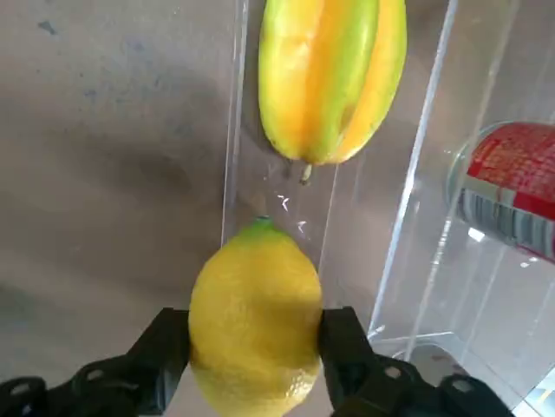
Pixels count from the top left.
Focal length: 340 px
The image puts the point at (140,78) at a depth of 0.176 meters.
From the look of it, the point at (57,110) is 0.171 meters from the camera.
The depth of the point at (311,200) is 0.229 meters.
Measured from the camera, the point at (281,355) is 0.119 meters away.
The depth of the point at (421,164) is 0.243 meters.
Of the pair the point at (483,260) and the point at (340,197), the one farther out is the point at (483,260).
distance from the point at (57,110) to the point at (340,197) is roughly 0.174 meters
